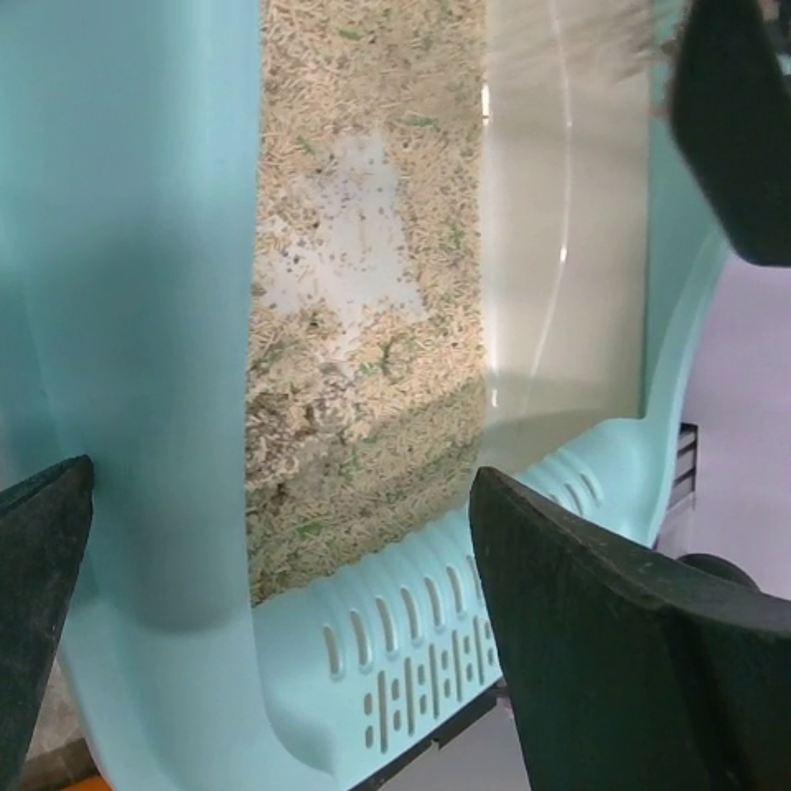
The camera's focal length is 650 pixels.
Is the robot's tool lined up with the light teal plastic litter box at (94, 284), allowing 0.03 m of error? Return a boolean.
false
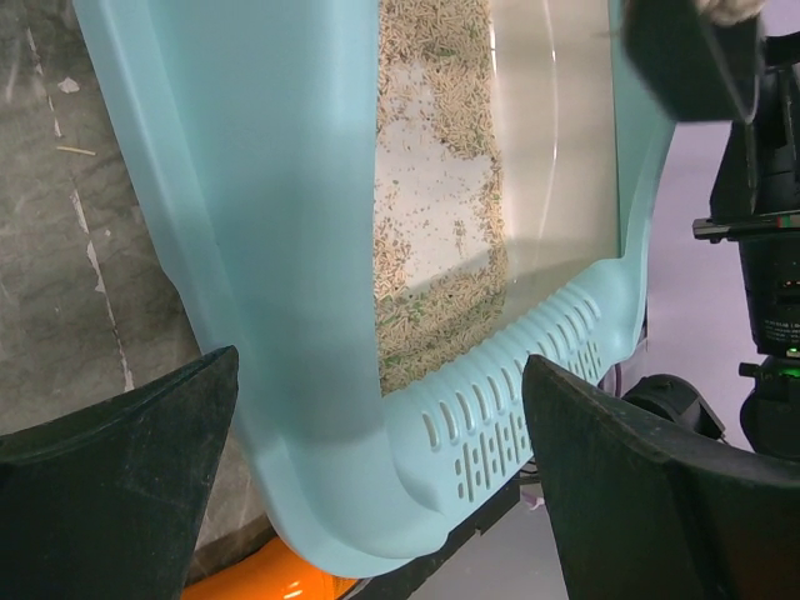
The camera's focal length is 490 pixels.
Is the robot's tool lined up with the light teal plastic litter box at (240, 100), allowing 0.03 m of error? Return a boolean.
false
